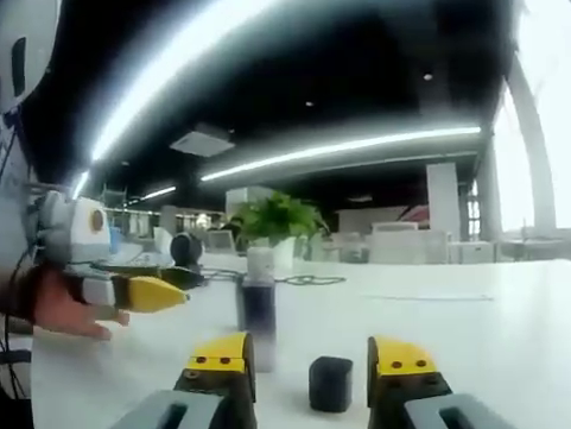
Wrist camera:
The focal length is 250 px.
Q1. Identify whichever of the bottle near (x=257, y=316) and the point at (x=438, y=120) lies farther from the camera.
A1. point at (x=438, y=120)

Q2. What is the true 3D distance from the point at (x=531, y=187) to the bottle near (x=257, y=316), in m? Digits only.
A2. 3.01

Q3. I need to know if the point at (x=416, y=367) is closer than 0.03 meters to the camera.
A3. nope

Q4. please estimate depth for the point at (x=243, y=10)
I need it in m. Digits only.
A4. 1.54

Q5. Find the depth of the cap near (x=330, y=383). I need it in m. Digits only.
A5. 0.14

Q6. Camera distance of the point at (x=280, y=127), in m? Digits only.
A6. 3.63

Q7. Give me the depth of the point at (x=281, y=368). I need it in m. Digits only.
A7. 0.22

Q8. Could you work out the distance between the cap near (x=330, y=383) and the point at (x=416, y=367), in m? Digits only.
A8. 0.10

